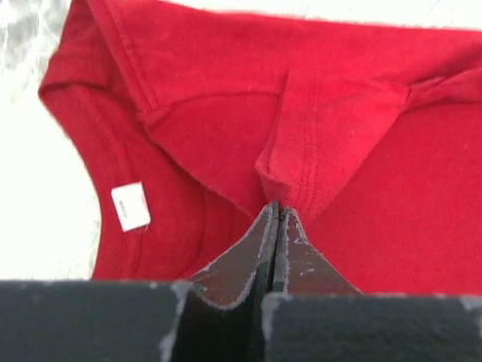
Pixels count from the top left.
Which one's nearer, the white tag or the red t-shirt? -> white tag
